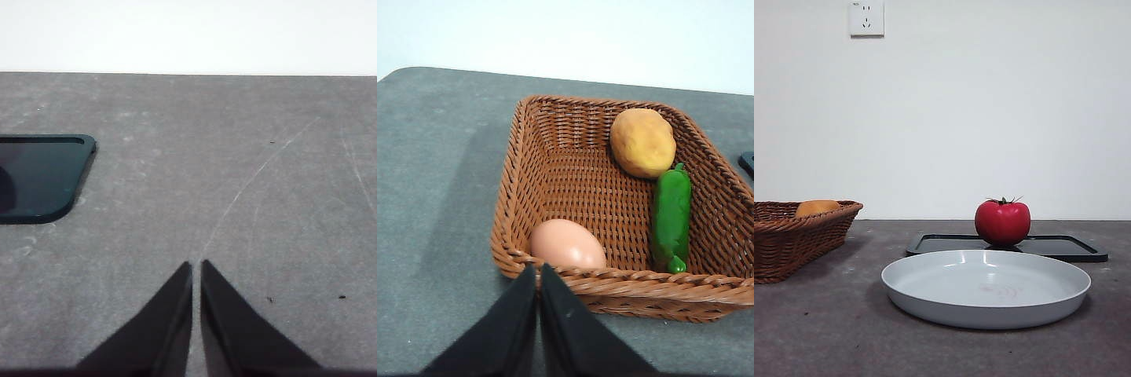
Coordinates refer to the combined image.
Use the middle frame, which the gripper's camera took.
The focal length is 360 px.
### I need to know which is nearer the camera, the green pepper at (671, 219) or the pale egg at (568, 246).
1) the pale egg
2) the green pepper
1) the pale egg

### Quick check: the orange-yellow fruit at (642, 143) wider than 17 cm?
1) Yes
2) No
2) No

### Checking: how far is the orange-yellow fruit at (642, 143) from the green pepper at (671, 219)?
1) 9.5 cm
2) 14.7 cm
1) 9.5 cm

